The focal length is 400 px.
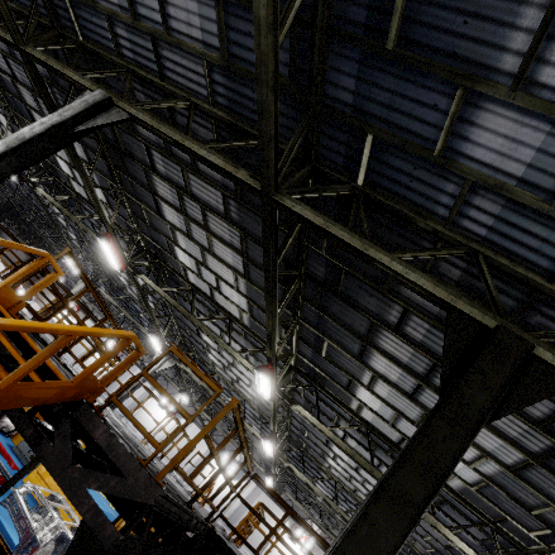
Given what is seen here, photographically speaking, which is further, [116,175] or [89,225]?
[89,225]

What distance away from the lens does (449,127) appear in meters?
5.02

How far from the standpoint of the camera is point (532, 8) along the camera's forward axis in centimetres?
400

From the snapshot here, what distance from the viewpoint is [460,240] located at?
5683mm

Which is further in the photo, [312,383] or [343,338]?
[312,383]

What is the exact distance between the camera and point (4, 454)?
520 inches

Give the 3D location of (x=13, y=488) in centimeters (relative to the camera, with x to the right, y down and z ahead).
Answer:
(-942, 755, 1313)

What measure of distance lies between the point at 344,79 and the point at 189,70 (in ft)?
11.3

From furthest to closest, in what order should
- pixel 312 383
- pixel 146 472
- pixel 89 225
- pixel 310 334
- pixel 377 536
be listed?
pixel 89 225 → pixel 312 383 → pixel 310 334 → pixel 146 472 → pixel 377 536

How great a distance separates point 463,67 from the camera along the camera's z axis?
464cm

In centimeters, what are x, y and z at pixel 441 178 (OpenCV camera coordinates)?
(211, -123, 555)

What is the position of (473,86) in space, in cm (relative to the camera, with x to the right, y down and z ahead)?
(203, -195, 460)

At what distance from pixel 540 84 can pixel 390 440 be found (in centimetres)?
966

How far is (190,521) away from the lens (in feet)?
19.5

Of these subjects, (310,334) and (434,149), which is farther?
(310,334)

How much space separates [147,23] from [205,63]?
160cm

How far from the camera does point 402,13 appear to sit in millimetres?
4735

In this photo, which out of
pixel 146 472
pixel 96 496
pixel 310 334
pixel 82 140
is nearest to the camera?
pixel 146 472

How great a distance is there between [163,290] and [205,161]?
865cm

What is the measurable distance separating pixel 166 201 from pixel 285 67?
6661 millimetres

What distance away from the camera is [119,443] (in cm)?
459

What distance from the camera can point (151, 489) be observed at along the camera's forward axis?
4.27 m

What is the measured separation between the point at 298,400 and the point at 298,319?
18.0ft
